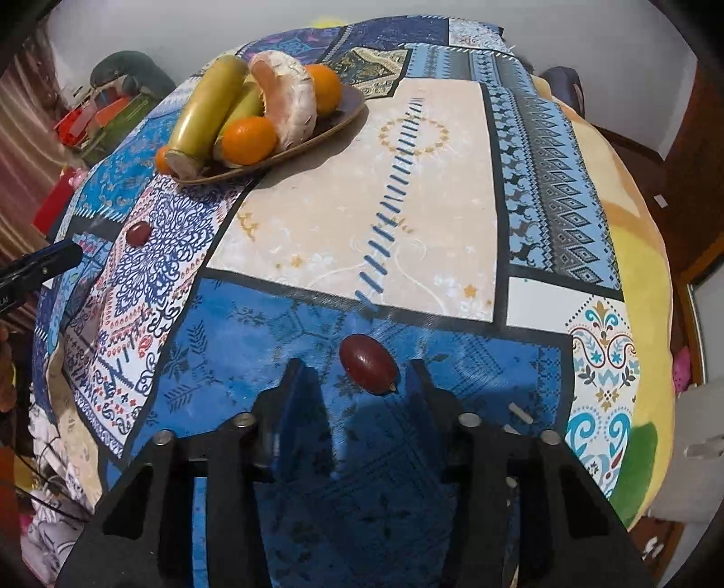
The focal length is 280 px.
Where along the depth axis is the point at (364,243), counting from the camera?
around 0.148 meters

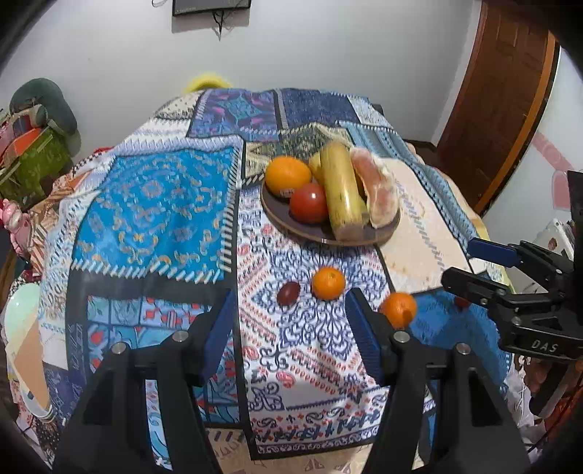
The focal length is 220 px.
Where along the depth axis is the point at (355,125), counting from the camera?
around 0.494 meters

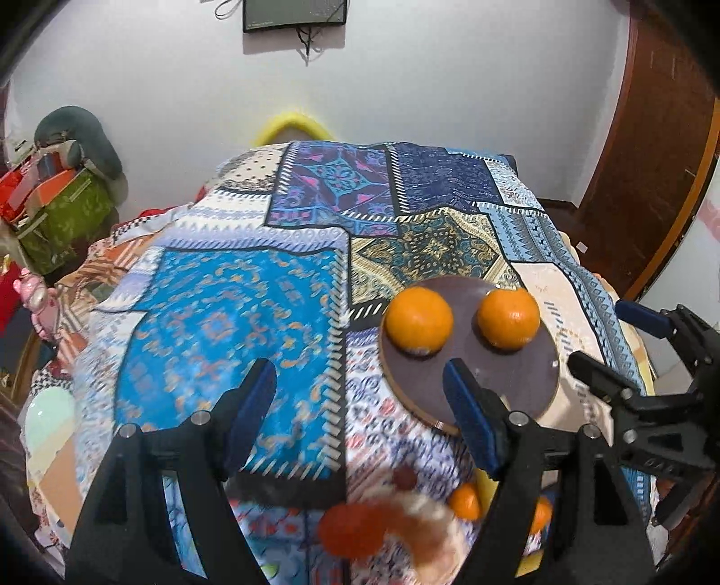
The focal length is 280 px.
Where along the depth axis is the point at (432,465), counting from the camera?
around 0.187 meters

